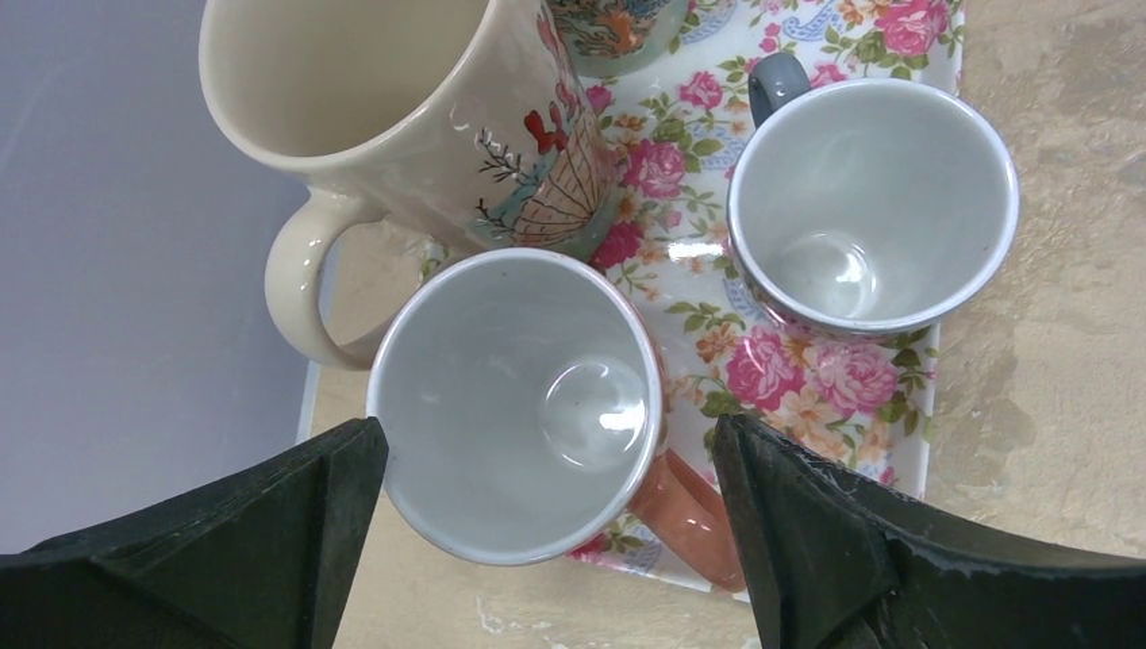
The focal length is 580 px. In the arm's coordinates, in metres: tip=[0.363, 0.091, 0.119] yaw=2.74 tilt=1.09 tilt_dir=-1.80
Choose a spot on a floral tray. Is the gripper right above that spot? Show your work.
Floral tray: at (845, 392)
Going straight down, the gripper lands at: (617, 440)
Error right in the image ~ 0.083 m
Error up in the image ~ 0.019 m
Image right, in the arm's axes = (cos(yaw), sin(yaw)) = (cos(2.74), sin(2.74)) = (-0.920, 0.391)
Image up, in the arm's axes = (-sin(yaw), cos(yaw)) = (-0.391, -0.920)
Move = error right * image right + error up * image up = 0.083 * (-0.920, 0.391) + 0.019 * (-0.391, -0.920) = (-0.084, 0.015) m
Goal = tip + move = (0.363, 0.091) + (-0.084, 0.015) = (0.279, 0.106) m
Distance to move = sqrt((-0.084)**2 + 0.015**2) = 0.085 m
Lined up (within 0.02 m)? 0.085 >= 0.02, so no
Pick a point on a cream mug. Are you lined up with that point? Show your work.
Cream mug: at (464, 77)
Going straight down, the gripper lands at: (617, 440)
Error right in the image ~ -0.008 m
Error up in the image ~ 0.075 m
Image right, in the arm's axes = (cos(yaw), sin(yaw)) = (cos(2.74), sin(2.74)) = (-0.920, 0.391)
Image up, in the arm's axes = (-sin(yaw), cos(yaw)) = (-0.391, -0.920)
Move = error right * image right + error up * image up = -0.008 * (-0.920, 0.391) + 0.075 * (-0.391, -0.920) = (-0.022, -0.072) m
Goal = tip + move = (0.363, 0.091) + (-0.022, -0.072) = (0.341, 0.019) m
Distance to move = sqrt((-0.022)**2 + (-0.072)**2) = 0.075 m
Lined up (within 0.02 m)? 0.075 >= 0.02, so no
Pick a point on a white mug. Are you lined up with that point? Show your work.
White mug: at (873, 189)
Going straight down, the gripper lands at: (617, 440)
Error right in the image ~ 0.091 m
Error up in the image ~ 0.078 m
Image right, in the arm's axes = (cos(yaw), sin(yaw)) = (cos(2.74), sin(2.74)) = (-0.920, 0.391)
Image up, in the arm's axes = (-sin(yaw), cos(yaw)) = (-0.391, -0.920)
Move = error right * image right + error up * image up = 0.091 * (-0.920, 0.391) + 0.078 * (-0.391, -0.920) = (-0.114, -0.036) m
Goal = tip + move = (0.363, 0.091) + (-0.114, -0.036) = (0.249, 0.055) m
Distance to move = sqrt((-0.114)**2 + (-0.036)**2) = 0.120 m
Lined up (within 0.02 m)? 0.120 >= 0.02, so no
